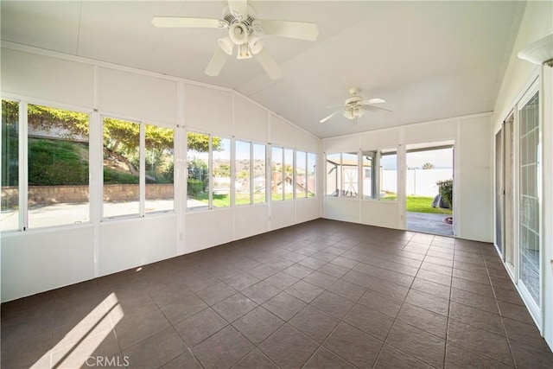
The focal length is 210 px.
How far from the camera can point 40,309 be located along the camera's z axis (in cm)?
228

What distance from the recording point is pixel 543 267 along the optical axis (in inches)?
73.0

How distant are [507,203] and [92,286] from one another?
20.5 ft

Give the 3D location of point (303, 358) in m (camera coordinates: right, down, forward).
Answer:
(0.22, 1.39, 1.65)

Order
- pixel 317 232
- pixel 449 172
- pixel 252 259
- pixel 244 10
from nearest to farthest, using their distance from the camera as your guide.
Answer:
pixel 244 10, pixel 252 259, pixel 317 232, pixel 449 172

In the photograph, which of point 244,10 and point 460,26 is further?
point 460,26

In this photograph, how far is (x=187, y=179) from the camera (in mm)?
3988

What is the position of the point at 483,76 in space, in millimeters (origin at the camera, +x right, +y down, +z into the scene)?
(3357, -1752, 3344)

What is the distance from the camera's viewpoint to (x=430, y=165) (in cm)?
1054

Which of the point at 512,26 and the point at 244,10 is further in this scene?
the point at 512,26

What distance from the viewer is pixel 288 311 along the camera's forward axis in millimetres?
2230

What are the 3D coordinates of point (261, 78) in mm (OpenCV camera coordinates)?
(-296, -2081, 4035)

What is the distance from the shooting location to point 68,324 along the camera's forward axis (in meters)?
2.05

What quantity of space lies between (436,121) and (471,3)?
3411 millimetres

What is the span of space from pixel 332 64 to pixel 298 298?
3.54 metres

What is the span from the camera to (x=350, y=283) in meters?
2.79

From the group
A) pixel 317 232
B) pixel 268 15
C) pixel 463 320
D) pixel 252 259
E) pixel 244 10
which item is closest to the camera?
pixel 244 10

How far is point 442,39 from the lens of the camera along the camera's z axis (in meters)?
2.69

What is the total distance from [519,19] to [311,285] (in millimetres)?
3947

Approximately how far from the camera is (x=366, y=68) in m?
3.37

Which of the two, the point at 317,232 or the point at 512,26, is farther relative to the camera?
the point at 317,232

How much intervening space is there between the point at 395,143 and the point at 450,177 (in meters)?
5.73

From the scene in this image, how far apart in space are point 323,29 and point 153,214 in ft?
12.7
